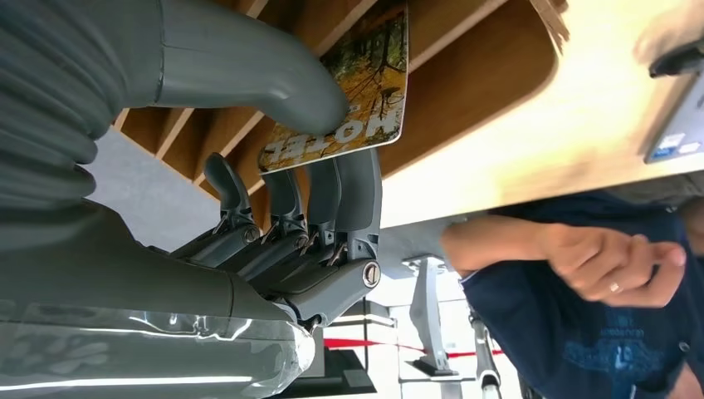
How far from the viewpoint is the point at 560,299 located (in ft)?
1.868

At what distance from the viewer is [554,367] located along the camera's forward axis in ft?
1.768

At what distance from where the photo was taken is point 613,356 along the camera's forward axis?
20.51 inches

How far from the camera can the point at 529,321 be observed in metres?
0.563

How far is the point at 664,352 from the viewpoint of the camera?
1.696 ft

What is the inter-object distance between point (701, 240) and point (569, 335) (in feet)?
0.955

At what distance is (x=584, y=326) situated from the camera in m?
0.544

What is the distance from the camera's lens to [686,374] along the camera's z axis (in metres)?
0.510

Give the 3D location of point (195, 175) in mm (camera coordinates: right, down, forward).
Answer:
(-83, -15, 191)

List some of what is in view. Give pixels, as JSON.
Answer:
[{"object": "card", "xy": [365, 91]}]

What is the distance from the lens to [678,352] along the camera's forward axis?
0.518m

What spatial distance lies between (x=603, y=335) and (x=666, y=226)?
22.7 centimetres

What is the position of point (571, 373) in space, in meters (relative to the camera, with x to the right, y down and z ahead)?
(0.331, 0.254, 0.530)
